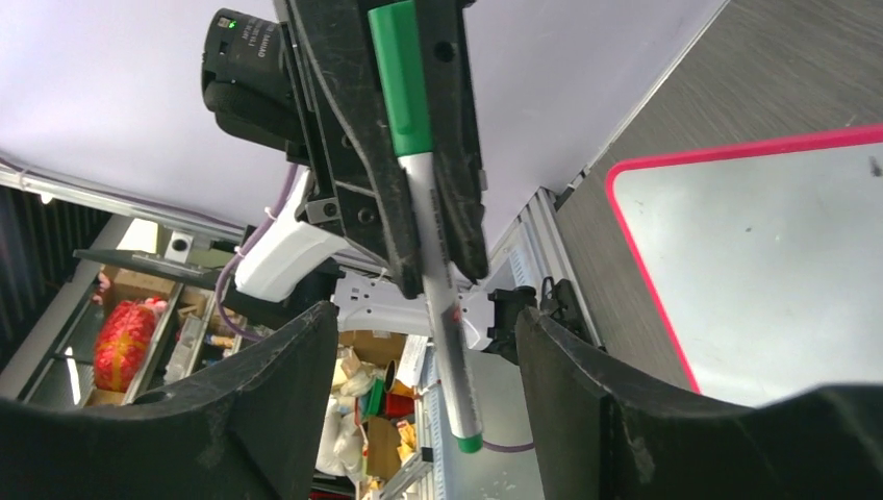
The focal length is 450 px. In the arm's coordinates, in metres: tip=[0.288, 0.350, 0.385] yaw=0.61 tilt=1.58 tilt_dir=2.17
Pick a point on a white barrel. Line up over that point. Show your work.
White barrel: at (431, 271)
Where the gripper would land: right of the picture
Offset right in the picture ≈ 0.023 m (measured parallel to the ground, though from here the point appears left of the landing spot)
Offset up in the picture ≈ -0.004 m
Picture right, in the arm's axes = (cos(yaw), sin(yaw)) = (cos(0.61), sin(0.61)) = (0.820, 0.573)
Picture up, in the arm's axes = (-sin(yaw), cos(yaw)) = (-0.573, 0.820)
Move = offset right × picture right + offset up × picture up = 0.023 × (0.820, 0.573) + (-0.004) × (-0.573, 0.820) = (0.021, 0.010) m
Goal = tip + move = (0.288, 0.350) + (0.021, 0.010) = (0.309, 0.360) m
Distance to move = √(0.021² + 0.010²) = 0.023 m
Already lined up (within 0.02 m)? 0.023 ≥ 0.02, so no
